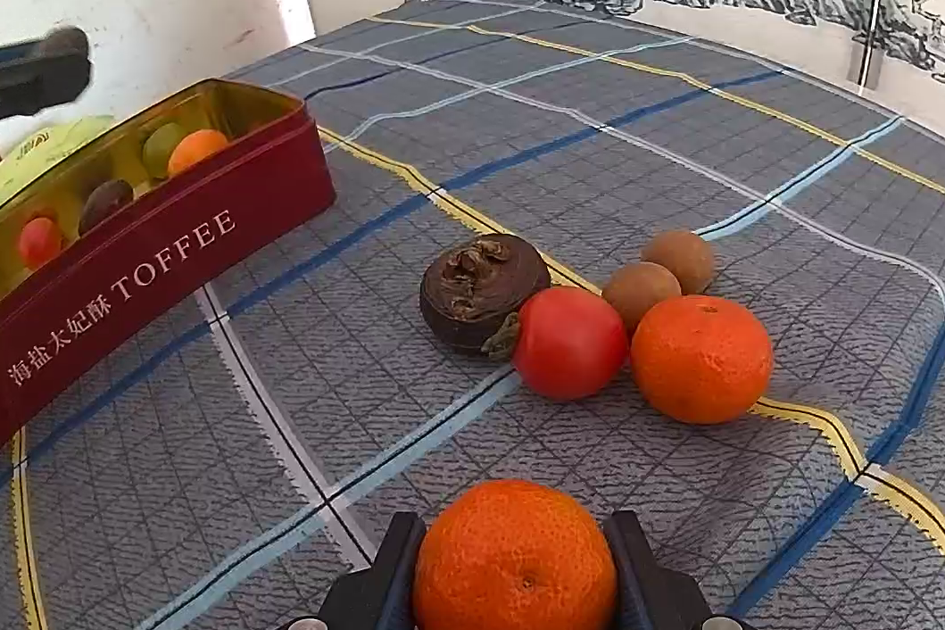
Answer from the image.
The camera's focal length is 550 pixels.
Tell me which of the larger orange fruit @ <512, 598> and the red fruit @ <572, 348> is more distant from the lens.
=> red fruit
